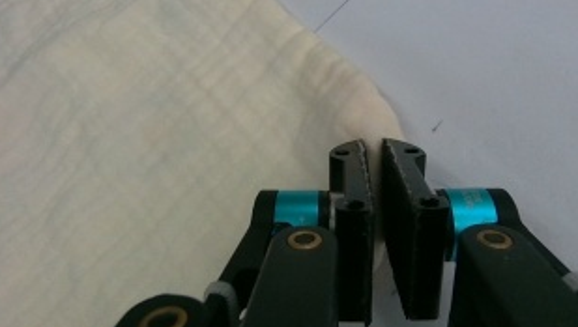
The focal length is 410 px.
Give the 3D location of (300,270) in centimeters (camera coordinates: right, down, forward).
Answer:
(0.2, 1.6, 6.2)

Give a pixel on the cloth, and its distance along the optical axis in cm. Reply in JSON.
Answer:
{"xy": [103, 124], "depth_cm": 15.0}

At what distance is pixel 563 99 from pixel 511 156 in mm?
23

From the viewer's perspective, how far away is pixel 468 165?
0.350 ft

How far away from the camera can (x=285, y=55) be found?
138 millimetres

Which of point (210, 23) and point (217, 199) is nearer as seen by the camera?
point (217, 199)

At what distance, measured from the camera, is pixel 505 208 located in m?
0.075

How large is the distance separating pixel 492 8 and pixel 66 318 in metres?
0.160

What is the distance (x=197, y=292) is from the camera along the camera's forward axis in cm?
11.4

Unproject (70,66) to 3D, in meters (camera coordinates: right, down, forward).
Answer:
(-0.084, -0.038, 0.166)

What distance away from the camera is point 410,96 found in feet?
0.391

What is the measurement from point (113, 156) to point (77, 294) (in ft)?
0.146

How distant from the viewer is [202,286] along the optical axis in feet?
0.375

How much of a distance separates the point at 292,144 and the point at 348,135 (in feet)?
0.080

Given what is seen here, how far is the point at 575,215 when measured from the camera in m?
0.094

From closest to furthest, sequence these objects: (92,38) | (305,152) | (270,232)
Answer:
(270,232)
(305,152)
(92,38)

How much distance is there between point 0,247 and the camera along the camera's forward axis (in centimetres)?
14.1

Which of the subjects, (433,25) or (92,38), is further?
(92,38)
